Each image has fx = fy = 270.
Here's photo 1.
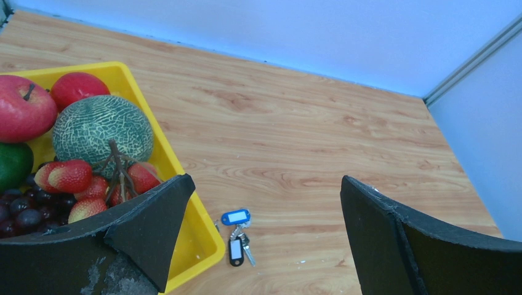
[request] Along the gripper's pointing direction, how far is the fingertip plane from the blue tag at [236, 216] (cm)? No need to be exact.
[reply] About 11 cm
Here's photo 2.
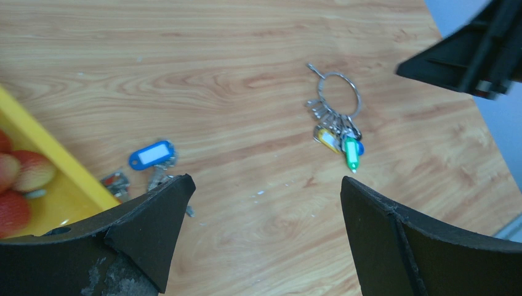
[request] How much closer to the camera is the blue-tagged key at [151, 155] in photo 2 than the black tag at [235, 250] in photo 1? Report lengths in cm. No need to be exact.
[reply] 12 cm
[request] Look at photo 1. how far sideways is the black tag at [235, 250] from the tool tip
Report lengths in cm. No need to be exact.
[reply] 4 cm to the left
